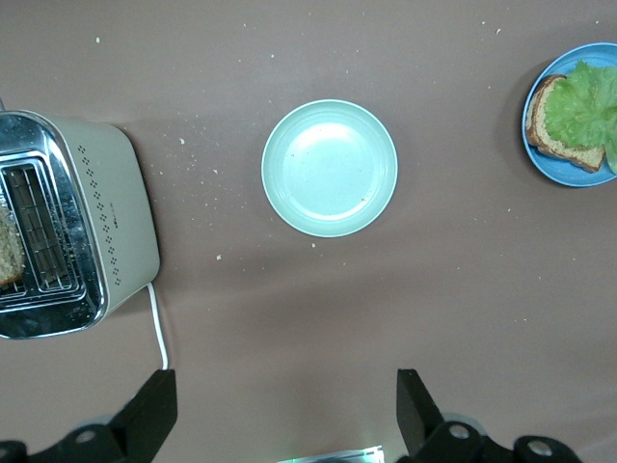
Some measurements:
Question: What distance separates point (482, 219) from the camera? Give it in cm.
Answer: Roughly 58.5 centimeters from the viewpoint.

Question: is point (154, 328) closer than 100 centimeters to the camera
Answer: yep

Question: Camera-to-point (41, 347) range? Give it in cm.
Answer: 61.7 centimeters.

